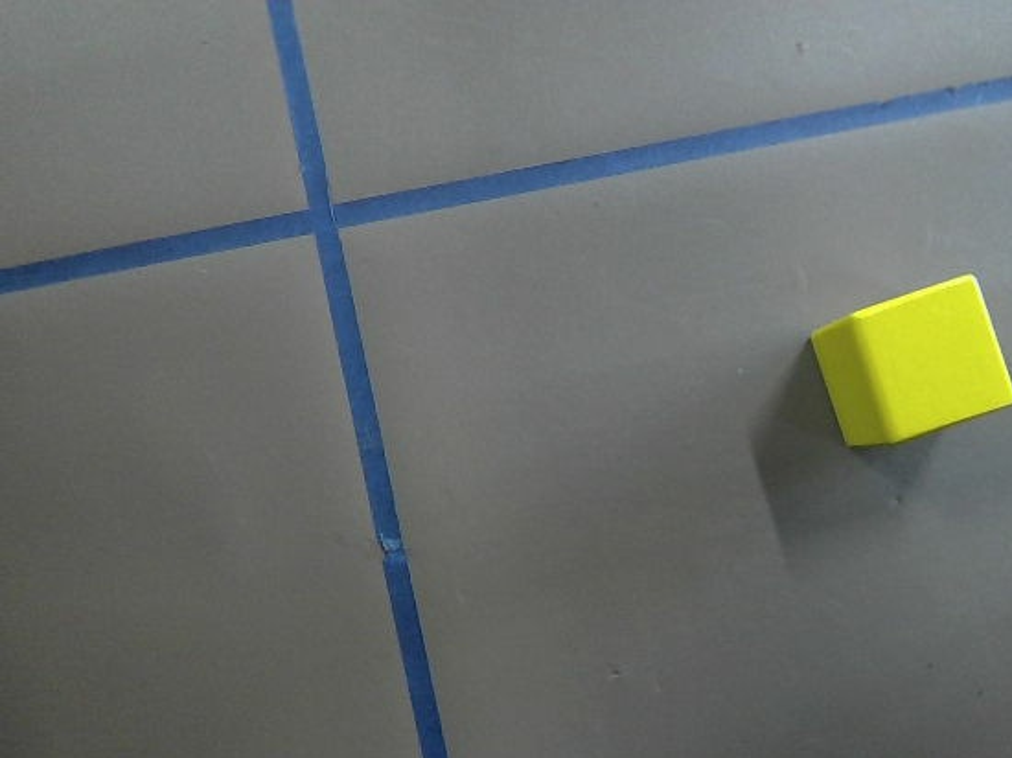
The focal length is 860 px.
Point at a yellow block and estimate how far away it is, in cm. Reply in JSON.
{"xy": [913, 367], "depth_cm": 30.4}
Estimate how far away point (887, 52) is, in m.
0.358
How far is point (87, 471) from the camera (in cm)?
33.2
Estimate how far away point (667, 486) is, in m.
0.347
